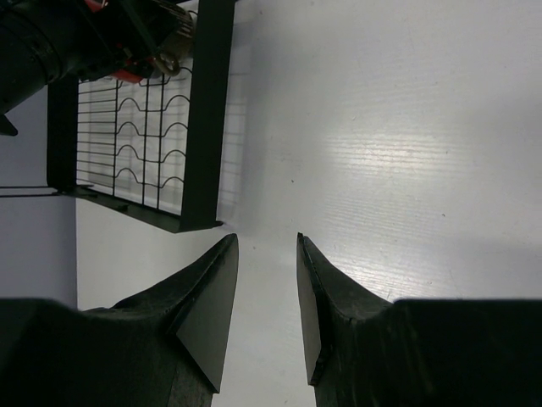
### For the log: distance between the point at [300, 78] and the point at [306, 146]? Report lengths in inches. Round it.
3 in

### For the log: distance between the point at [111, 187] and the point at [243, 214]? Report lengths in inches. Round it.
11 in

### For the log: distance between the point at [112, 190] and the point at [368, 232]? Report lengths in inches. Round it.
17 in

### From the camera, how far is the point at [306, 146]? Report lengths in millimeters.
344 mm

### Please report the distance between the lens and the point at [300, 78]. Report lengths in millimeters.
345 mm

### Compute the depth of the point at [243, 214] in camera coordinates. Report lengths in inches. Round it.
16 in

